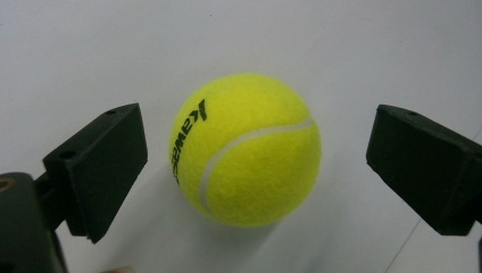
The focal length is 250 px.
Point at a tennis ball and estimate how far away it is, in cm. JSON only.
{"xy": [244, 145], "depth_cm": 8.1}
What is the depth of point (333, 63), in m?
0.171
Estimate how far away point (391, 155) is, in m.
0.082
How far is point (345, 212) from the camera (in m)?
0.144
